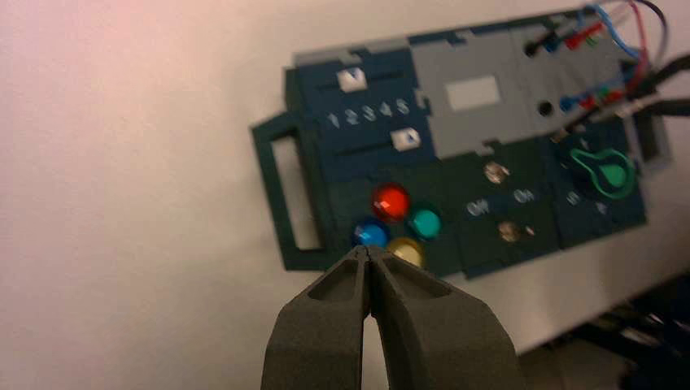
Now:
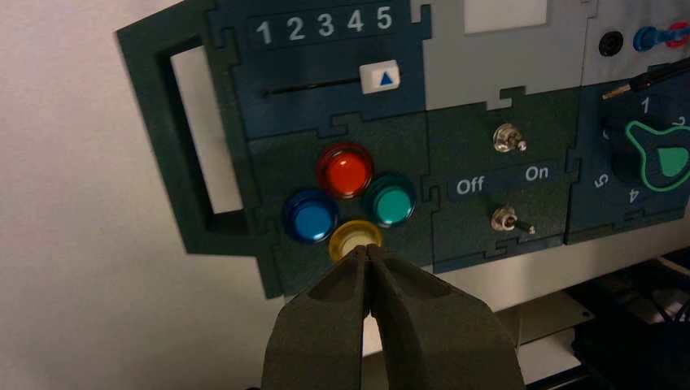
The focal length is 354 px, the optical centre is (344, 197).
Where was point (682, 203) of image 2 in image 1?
[640, 208]
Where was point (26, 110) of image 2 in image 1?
[161, 195]
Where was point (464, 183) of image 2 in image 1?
[472, 205]
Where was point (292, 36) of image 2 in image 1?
[349, 120]
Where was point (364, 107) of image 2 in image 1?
[398, 159]
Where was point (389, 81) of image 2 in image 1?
[412, 139]
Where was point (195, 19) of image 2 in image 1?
[294, 116]
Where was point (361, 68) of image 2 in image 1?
[392, 133]
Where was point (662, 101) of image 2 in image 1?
[594, 140]
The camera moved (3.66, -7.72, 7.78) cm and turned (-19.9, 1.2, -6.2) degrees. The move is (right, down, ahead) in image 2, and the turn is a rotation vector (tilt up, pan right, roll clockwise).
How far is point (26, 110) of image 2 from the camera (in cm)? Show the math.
Match in image 1: (161, 195)
Lens distortion: small
With the camera's turn undone = (161, 195) rotated by (19.9, -1.2, 6.2) degrees = (145, 43)
Parallax in x = 145 - 26 = 119 px
Pixels from centre = 145 - 344 = -199 px
Depth = (focal length · move right - pixels from centre · move ahead) / parallax = (354 · 3.66 - (-199) · 7.78) / 119 = (1295.64 - (-1548.22)) / 119 = 2843.86 / 119 = 23.9 cm
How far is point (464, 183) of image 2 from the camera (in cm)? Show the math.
Match in image 1: (472, 205)
Lens distortion: small
With the camera's turn undone = (472, 205) rotated by (19.9, -1.2, 6.2) degrees = (475, 93)
Parallax in y = 93 - 183 = -90 px
Pixels from centre = 93 - 197 = -104 px
Depth = (focal length · move down - pixels from centre · move ahead) / parallax = (354 · (-7.72) - (-104) · 7.78) / (-90) = (-2732.88 - (-809.12)) / (-90) = -1923.76 / (-90) = 21.4 cm
